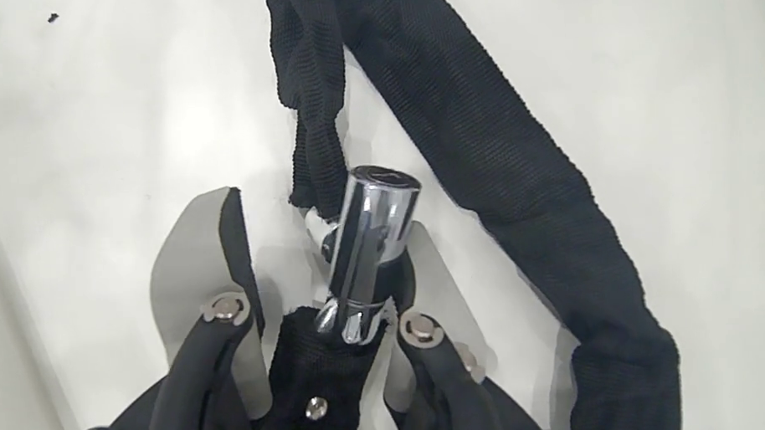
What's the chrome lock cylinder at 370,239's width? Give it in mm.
Somewhere near 16 mm.
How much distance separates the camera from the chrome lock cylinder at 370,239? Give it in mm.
That's 103 mm.
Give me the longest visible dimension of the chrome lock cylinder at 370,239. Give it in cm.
That's around 4.7 cm.
